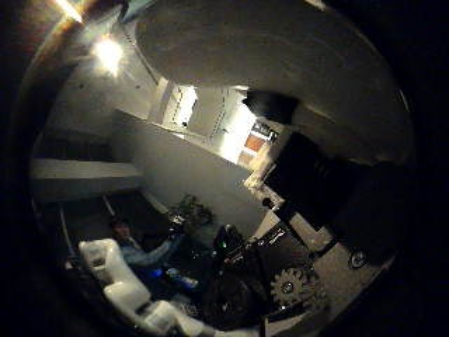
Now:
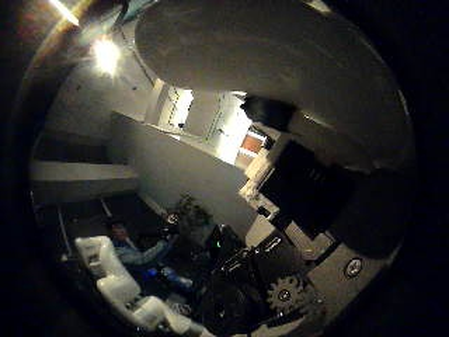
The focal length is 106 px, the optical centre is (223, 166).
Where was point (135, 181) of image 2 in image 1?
[138, 180]
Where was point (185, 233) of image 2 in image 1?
[189, 233]
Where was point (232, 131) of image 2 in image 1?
[235, 131]
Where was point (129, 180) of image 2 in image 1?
[133, 179]
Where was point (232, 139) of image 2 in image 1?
[235, 139]
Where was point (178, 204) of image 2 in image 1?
[182, 203]
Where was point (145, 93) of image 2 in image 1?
[148, 92]
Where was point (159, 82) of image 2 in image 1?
[163, 81]
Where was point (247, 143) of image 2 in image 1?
[251, 143]
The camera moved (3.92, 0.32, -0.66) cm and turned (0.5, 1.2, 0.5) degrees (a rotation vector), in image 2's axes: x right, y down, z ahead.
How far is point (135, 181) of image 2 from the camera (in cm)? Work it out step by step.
Same point in image 1: (138, 180)
Lens distortion: too large to triangulate
Estimated depth ≈ 220.9 cm
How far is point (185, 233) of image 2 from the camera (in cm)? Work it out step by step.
Same point in image 1: (189, 233)
Lens distortion: too large to triangulate
Estimated depth ≈ 206.1 cm
